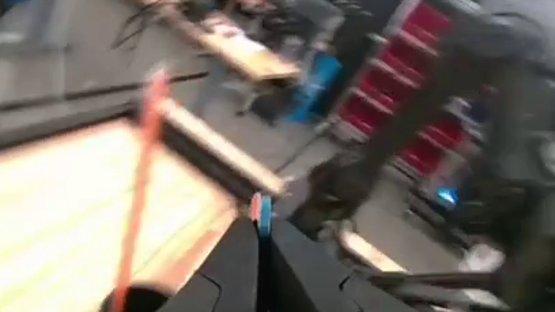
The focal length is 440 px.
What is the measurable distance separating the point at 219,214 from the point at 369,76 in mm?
3862

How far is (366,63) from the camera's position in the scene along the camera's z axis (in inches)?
169.22

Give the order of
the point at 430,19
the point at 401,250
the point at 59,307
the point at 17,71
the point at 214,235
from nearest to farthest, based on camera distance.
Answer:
the point at 59,307, the point at 214,235, the point at 17,71, the point at 401,250, the point at 430,19

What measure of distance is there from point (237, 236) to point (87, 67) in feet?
10.062

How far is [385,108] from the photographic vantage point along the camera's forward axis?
4.374 metres

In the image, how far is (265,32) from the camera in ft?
8.475

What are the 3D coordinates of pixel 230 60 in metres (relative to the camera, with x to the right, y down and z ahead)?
(-0.207, -0.405, 1.876)

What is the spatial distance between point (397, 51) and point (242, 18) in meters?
1.495

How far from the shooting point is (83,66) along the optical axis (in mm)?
2817

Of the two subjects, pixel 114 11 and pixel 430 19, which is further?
pixel 430 19

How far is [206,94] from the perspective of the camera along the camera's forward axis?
7.816ft

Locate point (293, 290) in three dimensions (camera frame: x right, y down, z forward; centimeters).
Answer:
(0.2, 2.3, 7.5)

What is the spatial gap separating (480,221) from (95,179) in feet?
1.453

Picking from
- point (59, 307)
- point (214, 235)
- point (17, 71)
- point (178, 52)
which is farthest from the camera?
point (178, 52)

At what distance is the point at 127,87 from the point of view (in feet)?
9.580

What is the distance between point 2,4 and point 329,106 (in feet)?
9.643

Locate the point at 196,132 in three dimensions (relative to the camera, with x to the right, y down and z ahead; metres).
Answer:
(-0.159, -0.045, 0.840)

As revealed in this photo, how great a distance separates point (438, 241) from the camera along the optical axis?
3.693 metres

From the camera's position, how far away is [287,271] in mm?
78

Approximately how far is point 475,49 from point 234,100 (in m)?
3.206

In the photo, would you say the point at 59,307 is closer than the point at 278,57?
Yes

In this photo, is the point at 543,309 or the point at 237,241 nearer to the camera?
the point at 237,241

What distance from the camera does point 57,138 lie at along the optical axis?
1.910ft
